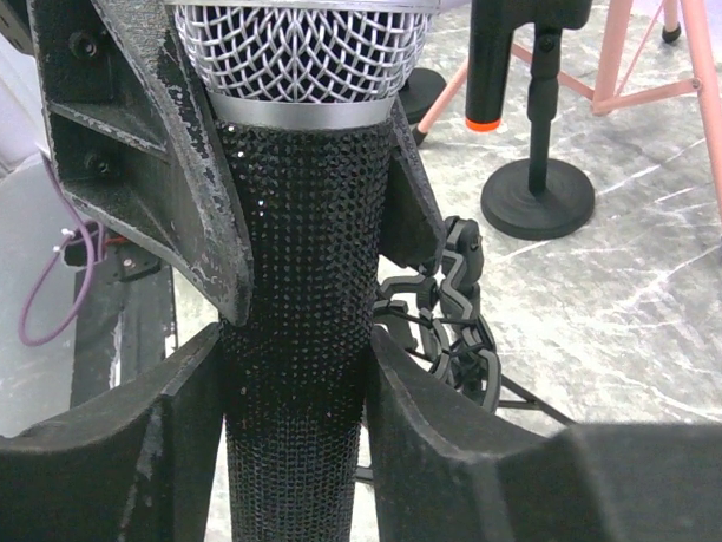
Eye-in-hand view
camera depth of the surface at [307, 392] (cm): 12
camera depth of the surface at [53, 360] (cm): 54
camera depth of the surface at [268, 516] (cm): 13
